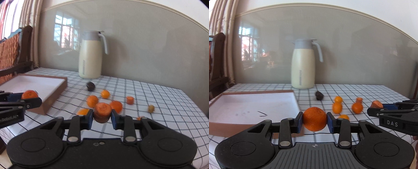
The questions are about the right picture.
camera range to the chunk at (376, 104)	183mm
pixel (378, 53) or pixel (303, 103) in front	pixel (303, 103)
range to pixel (278, 47)	613mm
straight-line distance the chunk at (376, 104) to the brown tray at (251, 106)	398mm
shallower of the brown tray at (251, 106) and pixel (292, 62)	the brown tray at (251, 106)
pixel (307, 90) depth	537mm
